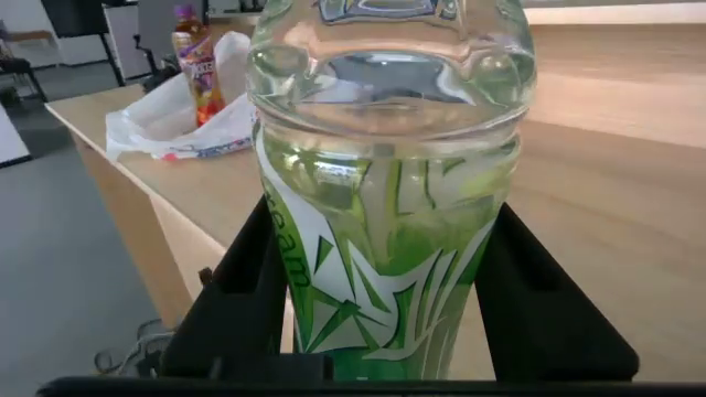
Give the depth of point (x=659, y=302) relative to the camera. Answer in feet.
0.9 feet
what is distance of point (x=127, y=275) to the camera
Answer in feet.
6.2 feet
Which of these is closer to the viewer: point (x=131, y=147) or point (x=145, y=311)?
Point (x=131, y=147)
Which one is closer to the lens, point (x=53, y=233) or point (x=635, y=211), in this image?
Point (x=635, y=211)
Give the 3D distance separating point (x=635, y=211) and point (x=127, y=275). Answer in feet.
7.0 feet
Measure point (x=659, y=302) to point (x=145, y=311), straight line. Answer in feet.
6.1 feet
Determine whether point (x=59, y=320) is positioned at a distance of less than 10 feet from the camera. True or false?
True
